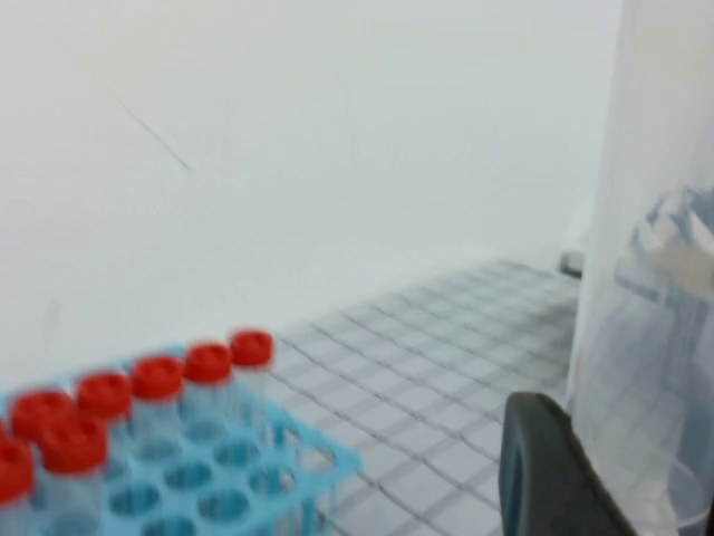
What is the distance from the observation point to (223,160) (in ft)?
1.75

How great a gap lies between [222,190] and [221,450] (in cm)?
22.7

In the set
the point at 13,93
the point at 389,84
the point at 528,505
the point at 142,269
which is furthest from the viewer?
the point at 389,84

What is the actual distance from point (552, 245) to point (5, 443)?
82.3 cm

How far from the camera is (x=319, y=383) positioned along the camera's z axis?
611 mm

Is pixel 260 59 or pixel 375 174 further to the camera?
pixel 375 174

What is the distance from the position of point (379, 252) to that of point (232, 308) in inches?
7.59

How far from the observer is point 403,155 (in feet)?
2.28

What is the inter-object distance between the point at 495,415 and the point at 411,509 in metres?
0.17

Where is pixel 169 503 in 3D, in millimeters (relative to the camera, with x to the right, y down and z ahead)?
(-96, 115, 341)

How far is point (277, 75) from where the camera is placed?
54.8cm

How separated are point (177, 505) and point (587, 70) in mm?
781

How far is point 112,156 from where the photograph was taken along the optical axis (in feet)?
1.52

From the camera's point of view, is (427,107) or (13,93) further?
(427,107)

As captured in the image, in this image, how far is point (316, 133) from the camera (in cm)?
59.6

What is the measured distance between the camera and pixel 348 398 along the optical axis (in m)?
0.59

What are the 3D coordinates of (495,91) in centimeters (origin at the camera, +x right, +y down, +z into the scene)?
(15.3, -20.5, 77.1)

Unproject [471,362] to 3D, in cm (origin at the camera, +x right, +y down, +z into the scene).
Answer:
(11.4, 9.3, 69.7)

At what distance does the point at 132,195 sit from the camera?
1.582ft

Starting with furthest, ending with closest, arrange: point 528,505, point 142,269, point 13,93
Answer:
point 142,269 → point 13,93 → point 528,505

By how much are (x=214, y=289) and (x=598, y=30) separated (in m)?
0.64

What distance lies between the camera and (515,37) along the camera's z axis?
76.9 cm
